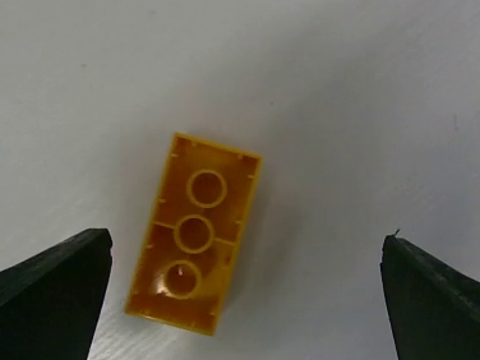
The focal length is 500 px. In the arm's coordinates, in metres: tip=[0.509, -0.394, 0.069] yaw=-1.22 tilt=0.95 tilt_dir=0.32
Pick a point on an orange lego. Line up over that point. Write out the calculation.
Orange lego: pixel (193, 249)
Going straight down, the gripper lands at: (242, 242)
Offset right in the image ~ -0.016 m
Offset up in the image ~ -0.003 m
Image right, in the arm's axes = (cos(yaw), sin(yaw)) = (cos(-1.22), sin(-1.22)) = (0.344, -0.939)
Image up, in the arm's axes = (-sin(yaw), cos(yaw)) = (0.939, 0.344)
Move = offset right * image right + offset up * image up = -0.016 * (0.344, -0.939) + (-0.003) * (0.939, 0.344) = (-0.008, 0.014) m
New position = tip + move = (0.509, -0.394) + (-0.008, 0.014) = (0.501, -0.380) m
Length of the move = sqrt((-0.008)**2 + 0.014**2) = 0.016 m
Lined up before the move (within 0.02 m)? 0.016 < 0.02, so yes
